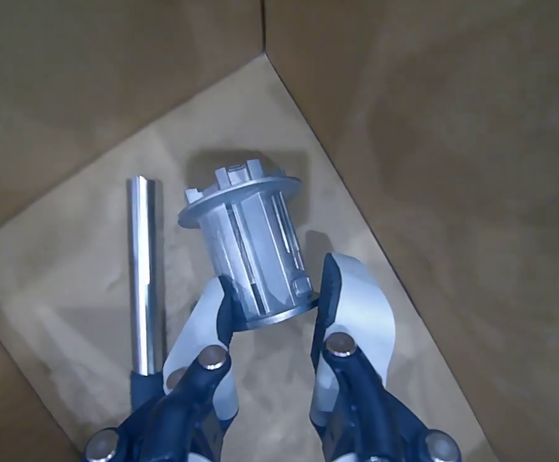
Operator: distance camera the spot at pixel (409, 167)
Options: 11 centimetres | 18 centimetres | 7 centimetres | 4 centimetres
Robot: 11 centimetres
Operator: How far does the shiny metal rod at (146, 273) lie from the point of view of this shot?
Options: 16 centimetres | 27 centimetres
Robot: 16 centimetres
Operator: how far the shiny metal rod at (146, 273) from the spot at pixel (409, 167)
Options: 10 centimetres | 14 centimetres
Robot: 14 centimetres
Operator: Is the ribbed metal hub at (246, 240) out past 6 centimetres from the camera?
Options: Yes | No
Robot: Yes
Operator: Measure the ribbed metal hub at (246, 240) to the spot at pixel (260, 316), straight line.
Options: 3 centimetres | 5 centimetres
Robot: 3 centimetres
